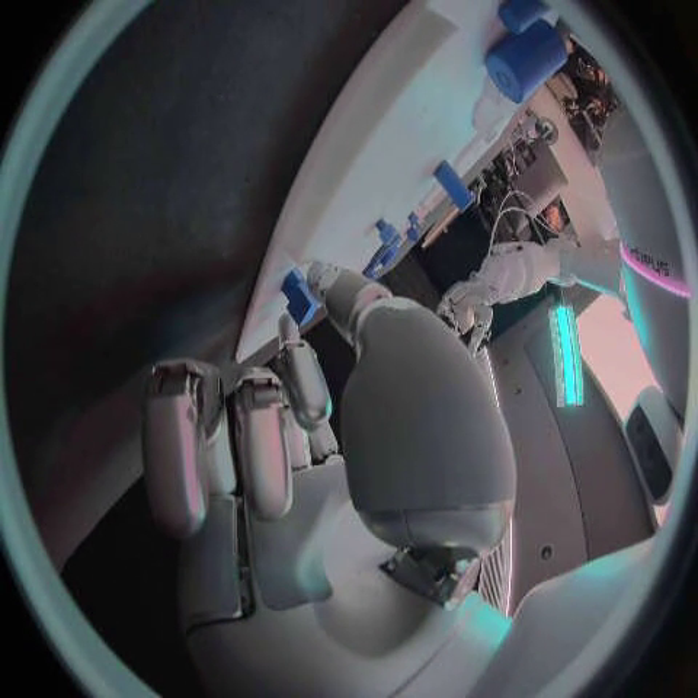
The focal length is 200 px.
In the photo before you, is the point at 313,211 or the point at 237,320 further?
the point at 237,320

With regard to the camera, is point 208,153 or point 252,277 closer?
point 208,153

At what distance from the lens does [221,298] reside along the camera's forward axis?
0.095 meters

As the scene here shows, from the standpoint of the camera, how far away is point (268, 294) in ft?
0.406

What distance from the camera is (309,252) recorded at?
0.094 metres

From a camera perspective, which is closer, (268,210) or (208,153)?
(208,153)

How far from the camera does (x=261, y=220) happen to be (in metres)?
0.078

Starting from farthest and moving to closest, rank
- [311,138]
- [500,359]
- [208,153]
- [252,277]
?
1. [500,359]
2. [252,277]
3. [311,138]
4. [208,153]

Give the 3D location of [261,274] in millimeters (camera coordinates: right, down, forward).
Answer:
(-48, -35, 106)

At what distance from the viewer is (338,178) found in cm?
6.7

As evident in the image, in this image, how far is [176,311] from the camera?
2.83 inches

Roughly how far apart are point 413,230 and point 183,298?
0.367 m

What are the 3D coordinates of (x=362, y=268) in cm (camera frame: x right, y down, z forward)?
(2.9, -9.5, 27.8)

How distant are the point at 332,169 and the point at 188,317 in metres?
0.087

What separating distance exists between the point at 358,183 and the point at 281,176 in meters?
0.034

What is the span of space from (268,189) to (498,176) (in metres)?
1.052

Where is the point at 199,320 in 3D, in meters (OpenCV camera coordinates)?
(-0.078, -0.013, 0.091)

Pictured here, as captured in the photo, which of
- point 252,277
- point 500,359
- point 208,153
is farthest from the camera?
point 500,359

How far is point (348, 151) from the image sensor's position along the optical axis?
0.060m

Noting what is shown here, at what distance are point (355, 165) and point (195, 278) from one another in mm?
76

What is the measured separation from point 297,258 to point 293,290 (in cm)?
3.6

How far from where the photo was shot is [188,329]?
87 mm

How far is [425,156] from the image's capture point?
0.313 ft
